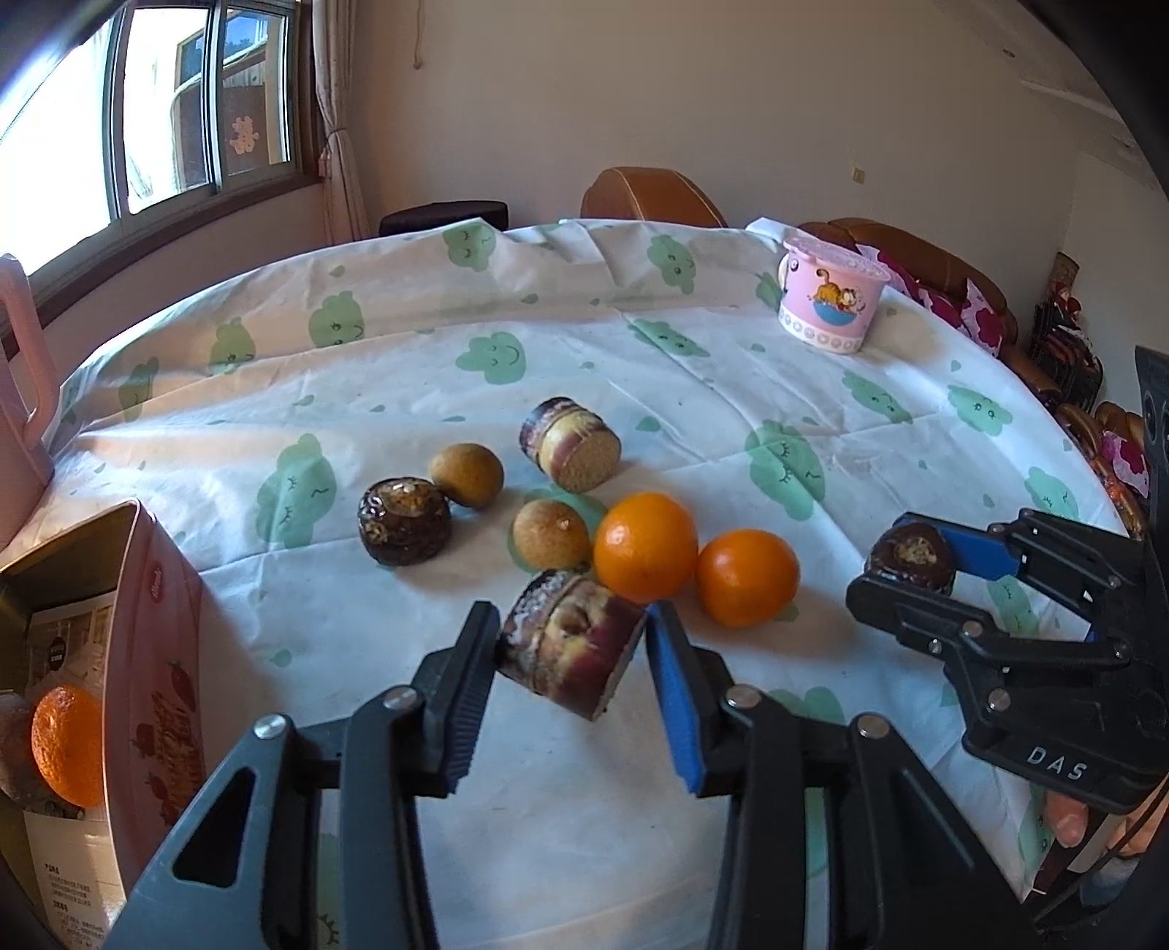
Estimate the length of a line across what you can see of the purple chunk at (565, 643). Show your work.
True size ≈ 3.2 cm
Opposite edges: (539, 695), (597, 581)
Size in pixels = √((597 - 539)² + (695 - 581)²) = 128 px
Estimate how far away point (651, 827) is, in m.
0.098
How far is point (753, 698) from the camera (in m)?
0.074
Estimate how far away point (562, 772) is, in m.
0.109
